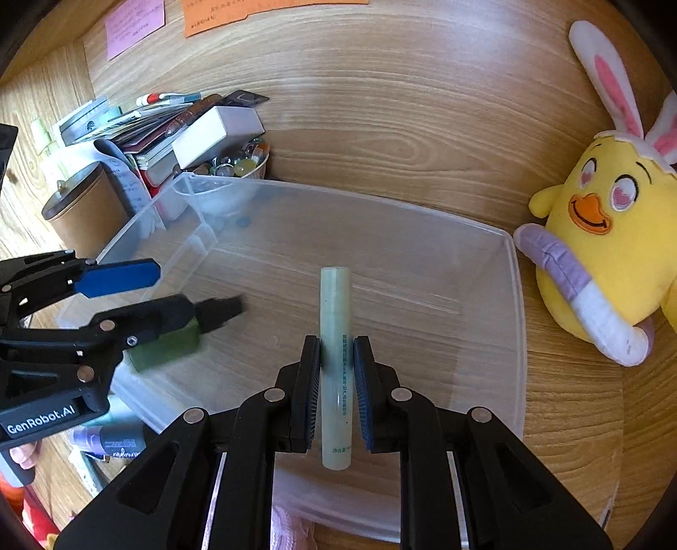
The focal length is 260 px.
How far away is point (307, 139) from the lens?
9.87 inches

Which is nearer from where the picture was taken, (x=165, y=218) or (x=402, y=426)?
(x=402, y=426)

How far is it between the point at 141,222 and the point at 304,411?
0.183m

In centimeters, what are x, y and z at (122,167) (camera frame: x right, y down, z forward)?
(-22.0, -11.9, 18.7)

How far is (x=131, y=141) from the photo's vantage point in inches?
6.80

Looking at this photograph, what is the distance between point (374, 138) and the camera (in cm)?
23.2

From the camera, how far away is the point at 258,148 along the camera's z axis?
0.230 m

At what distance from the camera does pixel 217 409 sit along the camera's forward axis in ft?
0.476

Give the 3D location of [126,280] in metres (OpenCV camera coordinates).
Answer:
(-0.123, 0.000, 0.121)

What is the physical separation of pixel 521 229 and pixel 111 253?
0.318 meters

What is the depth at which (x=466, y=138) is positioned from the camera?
199 mm

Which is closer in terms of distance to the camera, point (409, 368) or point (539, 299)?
point (409, 368)

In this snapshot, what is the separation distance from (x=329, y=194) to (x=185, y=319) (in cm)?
11.1

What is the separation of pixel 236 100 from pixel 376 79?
13.4 centimetres

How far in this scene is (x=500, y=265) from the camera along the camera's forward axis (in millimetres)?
131

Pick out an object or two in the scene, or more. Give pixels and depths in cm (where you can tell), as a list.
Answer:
- yellow plush chick [609, 237]
- bin [514, 297]: 10.5 cm
- pale green tube [336, 372]: 11.3 cm

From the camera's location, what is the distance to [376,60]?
0.168 meters
